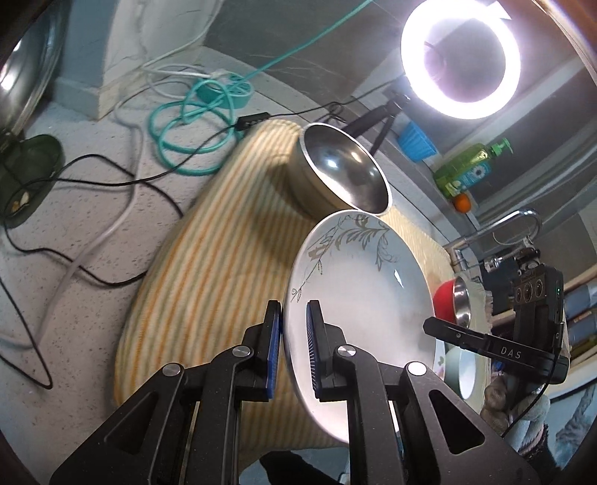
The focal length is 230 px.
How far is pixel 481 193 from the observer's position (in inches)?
26.93

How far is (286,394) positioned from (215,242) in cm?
16.0

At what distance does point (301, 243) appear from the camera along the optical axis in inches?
10.37

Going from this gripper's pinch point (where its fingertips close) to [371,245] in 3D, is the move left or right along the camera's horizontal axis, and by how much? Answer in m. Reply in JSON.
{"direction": "right", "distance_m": 0.071}

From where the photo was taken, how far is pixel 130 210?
19.8cm

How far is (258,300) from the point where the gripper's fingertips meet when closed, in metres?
0.09

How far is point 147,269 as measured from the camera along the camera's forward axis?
0.619 ft

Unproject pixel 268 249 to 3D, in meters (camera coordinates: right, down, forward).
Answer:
(-0.027, 0.002, 0.238)

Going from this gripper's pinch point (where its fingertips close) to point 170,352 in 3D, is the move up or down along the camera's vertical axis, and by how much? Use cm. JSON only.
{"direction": "down", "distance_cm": 4.8}

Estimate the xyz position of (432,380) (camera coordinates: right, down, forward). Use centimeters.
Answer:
(4.7, 4.6, 5.8)

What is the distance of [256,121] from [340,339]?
13.88 inches

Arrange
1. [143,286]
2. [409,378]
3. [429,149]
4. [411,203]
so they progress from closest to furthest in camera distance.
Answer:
[409,378]
[143,286]
[429,149]
[411,203]

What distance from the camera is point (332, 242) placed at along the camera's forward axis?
0.566 feet

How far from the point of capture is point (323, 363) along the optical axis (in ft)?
0.25

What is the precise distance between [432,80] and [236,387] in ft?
1.53

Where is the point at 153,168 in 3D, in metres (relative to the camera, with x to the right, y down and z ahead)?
(-0.171, -0.096, 0.230)

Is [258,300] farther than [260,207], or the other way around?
[260,207]

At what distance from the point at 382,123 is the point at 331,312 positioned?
0.56m

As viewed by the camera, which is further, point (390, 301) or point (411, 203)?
point (411, 203)

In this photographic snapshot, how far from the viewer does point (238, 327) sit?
7.43 inches

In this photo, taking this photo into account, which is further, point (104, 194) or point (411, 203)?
point (411, 203)

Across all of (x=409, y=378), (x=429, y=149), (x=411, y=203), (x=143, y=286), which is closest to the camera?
(x=409, y=378)

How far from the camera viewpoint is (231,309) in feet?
0.63

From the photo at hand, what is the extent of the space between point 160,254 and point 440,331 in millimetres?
273

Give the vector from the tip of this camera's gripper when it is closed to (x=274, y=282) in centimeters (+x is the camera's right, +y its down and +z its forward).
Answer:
(-2.0, 0.0, 9.6)

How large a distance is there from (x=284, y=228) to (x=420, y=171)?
0.49 metres

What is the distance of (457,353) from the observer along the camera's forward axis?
28.3cm
